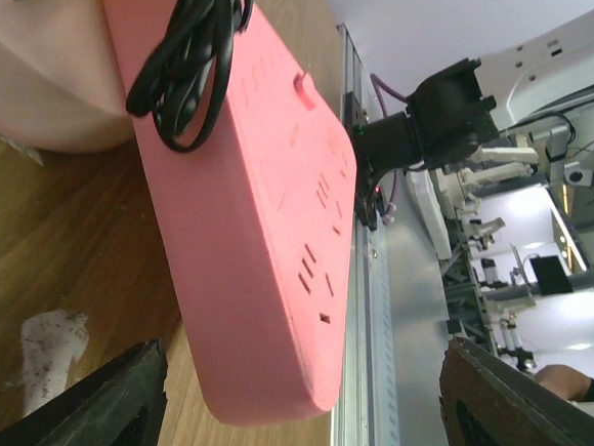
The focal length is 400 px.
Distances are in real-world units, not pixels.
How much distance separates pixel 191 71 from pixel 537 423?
89 mm

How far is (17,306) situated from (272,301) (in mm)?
63

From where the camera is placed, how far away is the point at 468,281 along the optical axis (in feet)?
11.989

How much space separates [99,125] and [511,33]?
74.5cm

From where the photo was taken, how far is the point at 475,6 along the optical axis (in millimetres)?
632

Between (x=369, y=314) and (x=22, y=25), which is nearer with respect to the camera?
(x=22, y=25)

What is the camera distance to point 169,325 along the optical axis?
14.1cm

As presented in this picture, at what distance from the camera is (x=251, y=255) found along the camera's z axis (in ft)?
0.313

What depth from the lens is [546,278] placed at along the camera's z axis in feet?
11.157

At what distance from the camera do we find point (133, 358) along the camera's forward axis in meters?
0.085

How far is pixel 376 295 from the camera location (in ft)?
1.272

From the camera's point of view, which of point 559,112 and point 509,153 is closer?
point 559,112

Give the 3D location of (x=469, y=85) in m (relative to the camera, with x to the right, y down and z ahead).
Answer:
(0.170, -0.135, 0.391)

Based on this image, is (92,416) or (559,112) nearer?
(92,416)

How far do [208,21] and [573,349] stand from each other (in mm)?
4231

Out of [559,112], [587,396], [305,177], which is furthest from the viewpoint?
[587,396]

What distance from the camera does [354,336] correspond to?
0.311 m

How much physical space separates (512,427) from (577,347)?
4.195 m

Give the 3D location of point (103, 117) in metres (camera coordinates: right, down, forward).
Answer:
(-0.053, -0.029, 0.109)

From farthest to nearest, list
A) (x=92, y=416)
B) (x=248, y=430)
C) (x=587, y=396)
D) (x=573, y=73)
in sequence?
(x=587, y=396), (x=573, y=73), (x=248, y=430), (x=92, y=416)

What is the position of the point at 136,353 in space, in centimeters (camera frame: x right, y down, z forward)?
(-3.5, 2.8, 8.7)

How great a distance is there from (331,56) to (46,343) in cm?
48.5

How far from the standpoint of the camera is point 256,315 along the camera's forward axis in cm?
9.5
